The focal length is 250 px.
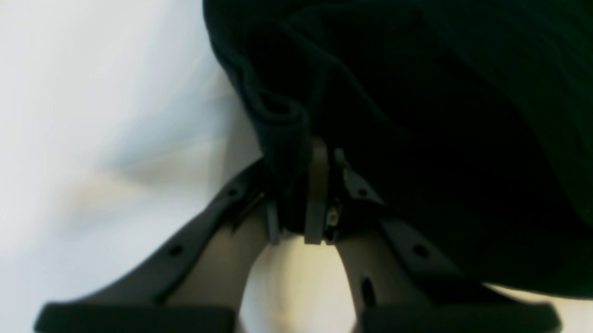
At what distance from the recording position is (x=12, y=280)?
3.32 inches

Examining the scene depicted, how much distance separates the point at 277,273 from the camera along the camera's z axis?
105 millimetres

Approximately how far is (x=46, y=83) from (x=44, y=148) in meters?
0.030

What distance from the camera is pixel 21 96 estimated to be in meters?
0.102

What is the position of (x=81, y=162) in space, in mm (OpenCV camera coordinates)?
(-88, -3, 100)

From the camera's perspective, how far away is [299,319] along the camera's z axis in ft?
0.337

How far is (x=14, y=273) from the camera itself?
3.34 inches

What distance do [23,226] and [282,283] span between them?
0.098m

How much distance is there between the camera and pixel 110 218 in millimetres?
97

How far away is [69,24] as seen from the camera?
0.116 meters

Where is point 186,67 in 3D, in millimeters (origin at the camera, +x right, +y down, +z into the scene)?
(-57, -50, 124)

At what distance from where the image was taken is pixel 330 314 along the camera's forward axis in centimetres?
10.5

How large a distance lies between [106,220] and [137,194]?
1.4 cm

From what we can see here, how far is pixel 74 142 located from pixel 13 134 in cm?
2.2

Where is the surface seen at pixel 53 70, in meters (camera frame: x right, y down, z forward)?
(-0.109, -0.043, 0.108)

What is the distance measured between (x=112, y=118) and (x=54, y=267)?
0.061 metres

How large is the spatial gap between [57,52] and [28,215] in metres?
0.073

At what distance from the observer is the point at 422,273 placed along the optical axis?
5.4 cm
